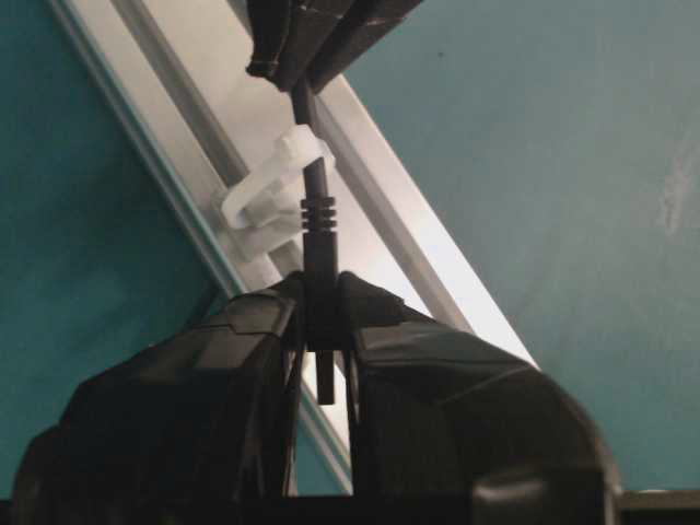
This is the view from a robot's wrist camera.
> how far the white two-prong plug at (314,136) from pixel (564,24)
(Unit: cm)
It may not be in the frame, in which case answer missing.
missing
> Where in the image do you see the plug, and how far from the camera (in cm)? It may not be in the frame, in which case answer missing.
(318,224), 15.9 cm
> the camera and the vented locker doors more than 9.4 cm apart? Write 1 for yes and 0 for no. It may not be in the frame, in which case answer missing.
missing
